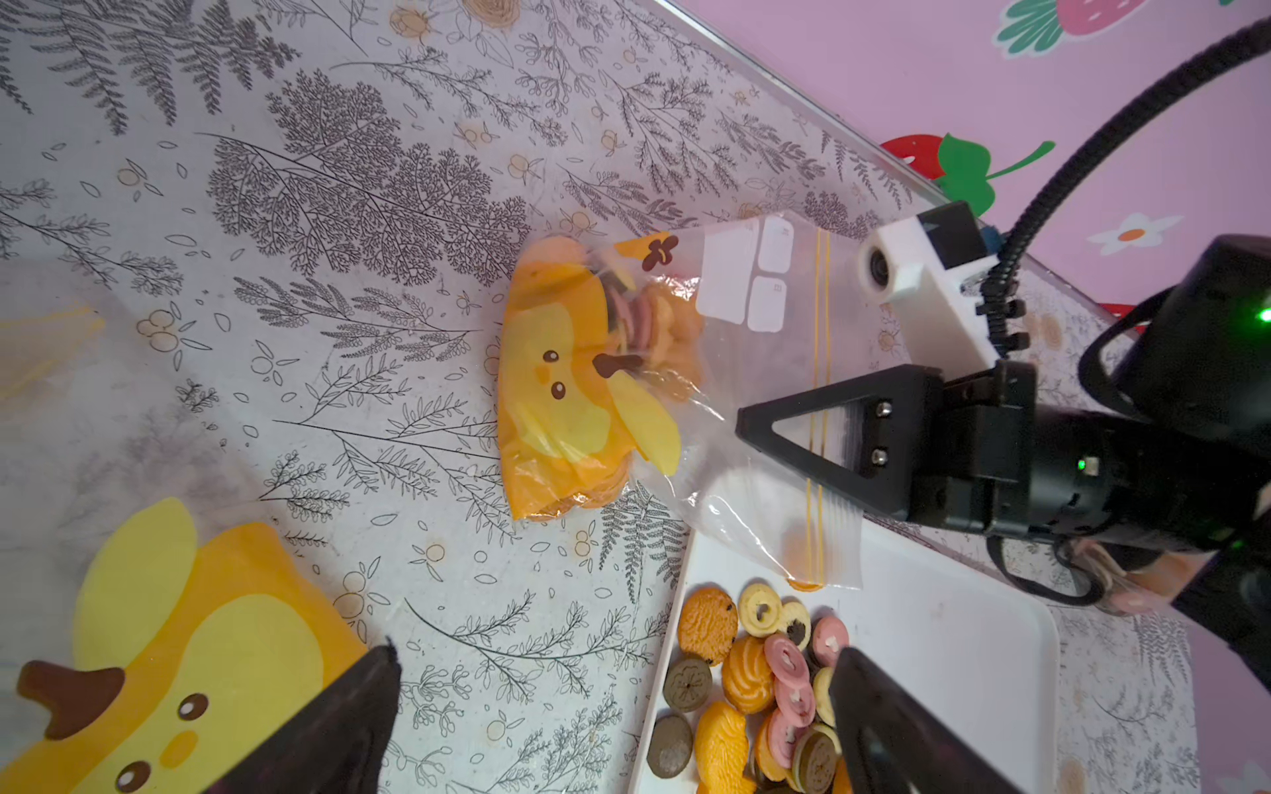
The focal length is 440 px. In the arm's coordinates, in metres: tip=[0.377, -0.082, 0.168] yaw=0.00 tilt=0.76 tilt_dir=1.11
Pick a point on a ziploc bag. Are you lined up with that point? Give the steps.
Ziploc bag: at (586, 413)
Spot straight below the gripper: (507, 570)
Gap right in the picture ≈ 0.026 m
Gap up in the picture ≈ 0.072 m
Picture right, in the arm's axes = (cos(yaw), sin(yaw)) = (cos(0.00), sin(0.00)) = (1.000, 0.000)
Picture up, in the arm's axes = (-sin(yaw), cos(yaw)) = (0.000, 1.000)
Move = gap right × picture right + gap up × picture up = 0.026 × (1.000, 0.000) + 0.072 × (0.000, 1.000) = (0.026, 0.072) m
New position = tip + move = (0.377, -0.082) + (0.026, 0.072) = (0.403, -0.010) m
Distance to move = √(0.026² + 0.072²) = 0.077 m
Lined up (within 0.02 m)? 0.077 ≥ 0.02, so no
